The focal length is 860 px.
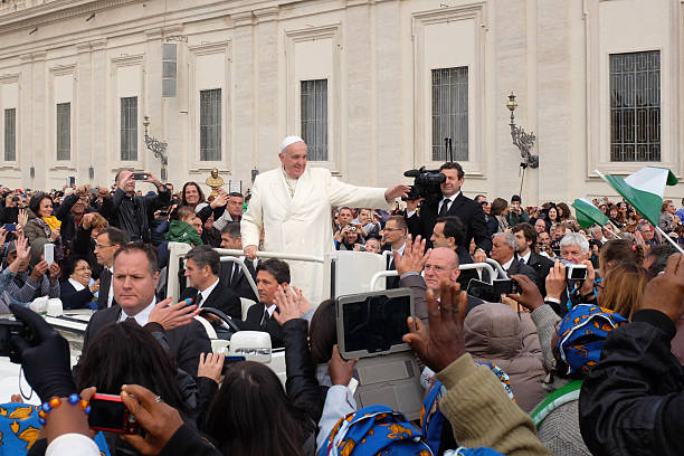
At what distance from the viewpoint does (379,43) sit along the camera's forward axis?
83.9 ft

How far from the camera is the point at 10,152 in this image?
41.0 meters

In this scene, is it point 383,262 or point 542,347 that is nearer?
point 542,347

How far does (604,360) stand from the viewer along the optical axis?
2.24 metres

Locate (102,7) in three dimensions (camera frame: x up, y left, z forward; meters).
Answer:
(8.96, 9.73, 34.84)

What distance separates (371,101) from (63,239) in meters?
15.0

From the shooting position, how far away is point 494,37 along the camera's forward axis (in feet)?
76.7

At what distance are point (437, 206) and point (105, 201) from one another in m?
4.85

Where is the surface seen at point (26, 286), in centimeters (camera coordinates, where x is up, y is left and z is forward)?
(-54, 288, 784)

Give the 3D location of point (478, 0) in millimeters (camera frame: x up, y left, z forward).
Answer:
(6261, -3769, 23625)

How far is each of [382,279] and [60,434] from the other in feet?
14.7

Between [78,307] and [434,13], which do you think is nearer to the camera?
[78,307]

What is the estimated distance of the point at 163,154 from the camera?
31859 millimetres

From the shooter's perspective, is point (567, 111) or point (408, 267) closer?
point (408, 267)

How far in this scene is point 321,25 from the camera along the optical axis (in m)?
27.2

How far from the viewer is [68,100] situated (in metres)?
37.1

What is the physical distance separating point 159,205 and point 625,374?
31.9 feet

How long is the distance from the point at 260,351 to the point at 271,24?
25.2 metres

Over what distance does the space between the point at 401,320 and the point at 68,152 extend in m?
36.4

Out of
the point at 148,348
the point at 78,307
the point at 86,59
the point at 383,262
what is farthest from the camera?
the point at 86,59

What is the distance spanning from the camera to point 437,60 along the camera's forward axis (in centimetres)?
2467

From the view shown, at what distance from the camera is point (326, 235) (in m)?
8.02

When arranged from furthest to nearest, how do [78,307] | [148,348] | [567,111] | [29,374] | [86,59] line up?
[86,59], [567,111], [78,307], [148,348], [29,374]
